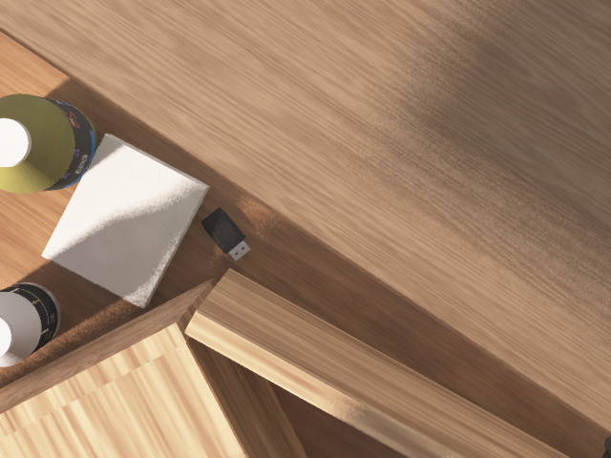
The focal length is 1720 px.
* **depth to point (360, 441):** 1.27 m
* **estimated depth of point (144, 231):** 1.23 m
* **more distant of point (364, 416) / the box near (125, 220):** the box near (125, 220)
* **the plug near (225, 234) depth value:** 1.26 m
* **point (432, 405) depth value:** 1.09 m
